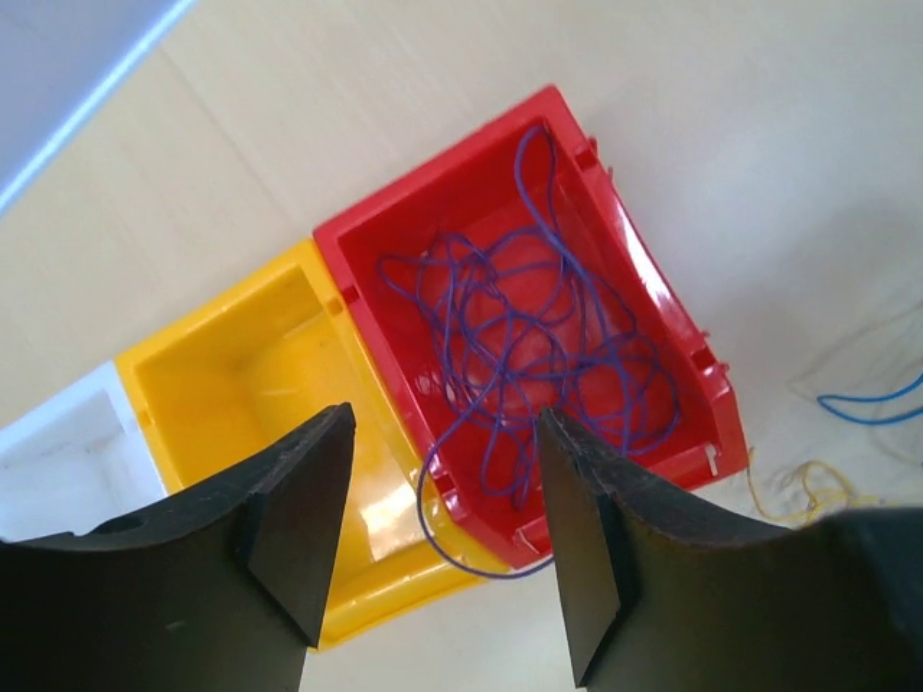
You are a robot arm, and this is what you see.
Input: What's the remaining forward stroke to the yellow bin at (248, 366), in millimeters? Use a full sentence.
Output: To be level with the yellow bin at (248, 366), the gripper must still advance 127 mm.
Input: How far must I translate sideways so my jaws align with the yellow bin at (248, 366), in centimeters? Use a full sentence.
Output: Laterally, the yellow bin at (248, 366) lies away from the gripper tips by 12.5 cm left.
